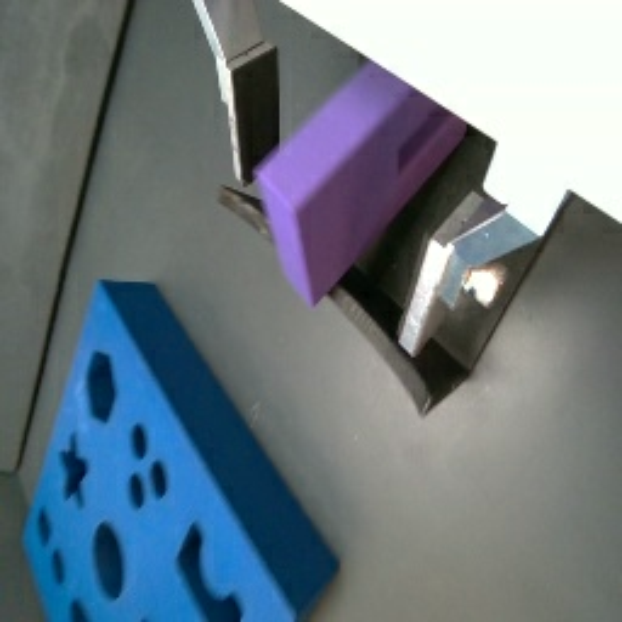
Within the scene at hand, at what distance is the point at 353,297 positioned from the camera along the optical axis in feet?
0.547

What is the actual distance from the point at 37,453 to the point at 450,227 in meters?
0.524

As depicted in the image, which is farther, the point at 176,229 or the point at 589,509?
the point at 176,229

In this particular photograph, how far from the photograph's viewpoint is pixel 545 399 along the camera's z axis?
17.3 cm

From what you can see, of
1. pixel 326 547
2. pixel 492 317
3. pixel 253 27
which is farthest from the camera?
pixel 326 547

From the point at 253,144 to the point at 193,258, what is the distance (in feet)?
0.498

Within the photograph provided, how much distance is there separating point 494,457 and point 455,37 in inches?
6.37

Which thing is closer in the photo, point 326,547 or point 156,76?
point 326,547

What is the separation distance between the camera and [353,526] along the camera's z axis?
0.226 meters

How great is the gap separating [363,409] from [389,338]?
0.078 m

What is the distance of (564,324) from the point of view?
0.169 metres

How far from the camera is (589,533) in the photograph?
16.5 centimetres

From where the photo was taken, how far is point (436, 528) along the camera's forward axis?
0.200m

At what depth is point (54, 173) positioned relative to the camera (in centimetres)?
37.6

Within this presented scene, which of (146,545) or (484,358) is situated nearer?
(484,358)

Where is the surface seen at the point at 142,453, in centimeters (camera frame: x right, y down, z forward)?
(-11.4, 7.4, 26.6)

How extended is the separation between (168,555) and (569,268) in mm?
255

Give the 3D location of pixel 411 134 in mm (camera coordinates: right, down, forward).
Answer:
(42, -52, 148)

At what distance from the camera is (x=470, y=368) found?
0.185 m

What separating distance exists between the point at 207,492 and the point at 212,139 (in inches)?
7.54

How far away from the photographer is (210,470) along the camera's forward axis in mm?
225

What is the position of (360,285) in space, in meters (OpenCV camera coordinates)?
(0.028, -0.010, 0.190)

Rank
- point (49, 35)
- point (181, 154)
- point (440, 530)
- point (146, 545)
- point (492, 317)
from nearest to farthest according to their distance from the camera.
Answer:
point (492, 317) → point (440, 530) → point (146, 545) → point (181, 154) → point (49, 35)
